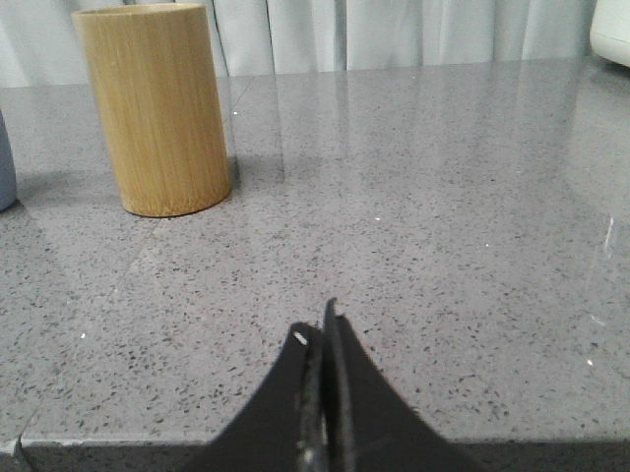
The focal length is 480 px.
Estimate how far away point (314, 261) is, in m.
0.278
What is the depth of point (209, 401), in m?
0.194
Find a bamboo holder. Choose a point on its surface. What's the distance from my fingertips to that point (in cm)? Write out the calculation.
Where the fingertips would meet: pixel (324, 357), depth ≈ 11.7 cm
Bamboo holder: pixel (148, 51), depth ≈ 28.6 cm
Ahead = object depth − fingertip depth = 28.6 − 11.7 = 16.9 cm
Right of the fingertips ≈ -9.9 cm
Down from the fingertips ≈ -13.3 cm
Total distance = √(ahead² + right² + down²) = √(16.9² + (-9.9)² + (-13.3)²) = 23.7 cm
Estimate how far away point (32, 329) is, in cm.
24.1
